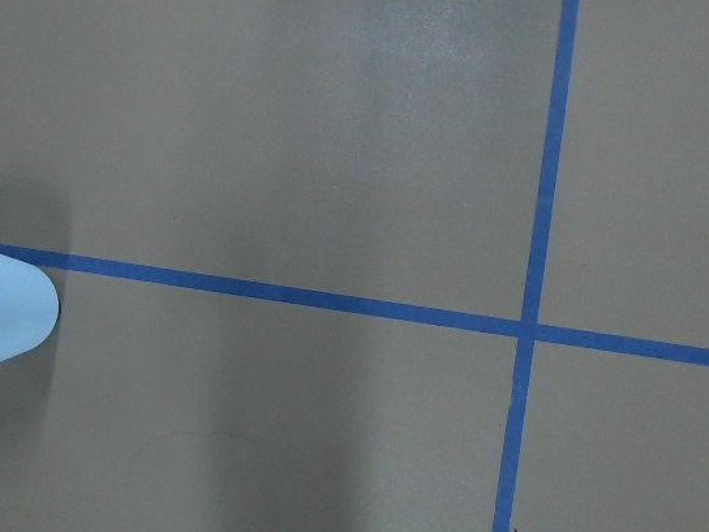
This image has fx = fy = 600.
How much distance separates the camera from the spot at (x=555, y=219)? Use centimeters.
36.3 centimeters
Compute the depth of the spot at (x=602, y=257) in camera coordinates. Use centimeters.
36.1 centimeters
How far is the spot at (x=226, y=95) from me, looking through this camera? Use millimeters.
377 millimeters
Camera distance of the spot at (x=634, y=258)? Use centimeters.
36.0 centimeters
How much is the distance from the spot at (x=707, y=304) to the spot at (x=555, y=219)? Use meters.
0.100 meters
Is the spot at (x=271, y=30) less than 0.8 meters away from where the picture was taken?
yes
